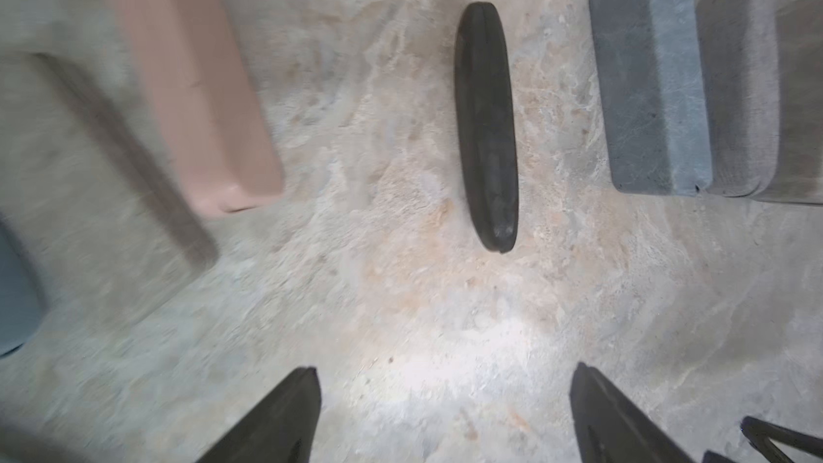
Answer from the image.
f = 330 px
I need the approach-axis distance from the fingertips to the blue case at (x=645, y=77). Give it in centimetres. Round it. About 16 cm.
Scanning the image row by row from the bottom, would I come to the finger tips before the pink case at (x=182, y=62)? Yep.
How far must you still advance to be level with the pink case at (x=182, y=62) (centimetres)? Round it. About 11 cm.
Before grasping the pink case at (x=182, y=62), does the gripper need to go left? Yep.
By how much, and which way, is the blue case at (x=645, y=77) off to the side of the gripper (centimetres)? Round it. Right: 13 cm.
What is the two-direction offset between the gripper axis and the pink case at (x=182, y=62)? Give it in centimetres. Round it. Left: 13 cm / up: 7 cm.
